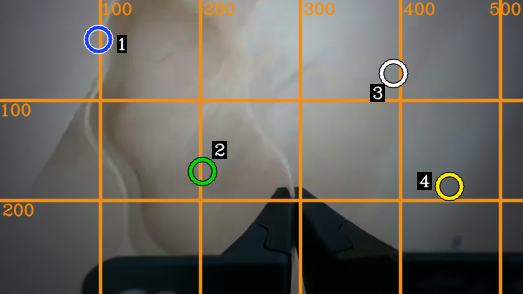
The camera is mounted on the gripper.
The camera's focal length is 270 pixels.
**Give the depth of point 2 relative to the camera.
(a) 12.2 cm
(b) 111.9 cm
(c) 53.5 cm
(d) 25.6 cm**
(a) 12.2 cm

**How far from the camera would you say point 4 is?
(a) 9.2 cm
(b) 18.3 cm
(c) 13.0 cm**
(c) 13.0 cm

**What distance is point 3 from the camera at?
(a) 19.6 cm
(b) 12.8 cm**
(b) 12.8 cm

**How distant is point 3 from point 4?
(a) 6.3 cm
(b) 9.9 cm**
(a) 6.3 cm

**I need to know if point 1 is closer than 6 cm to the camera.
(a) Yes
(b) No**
(b) No

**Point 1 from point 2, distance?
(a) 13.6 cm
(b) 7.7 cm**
(b) 7.7 cm

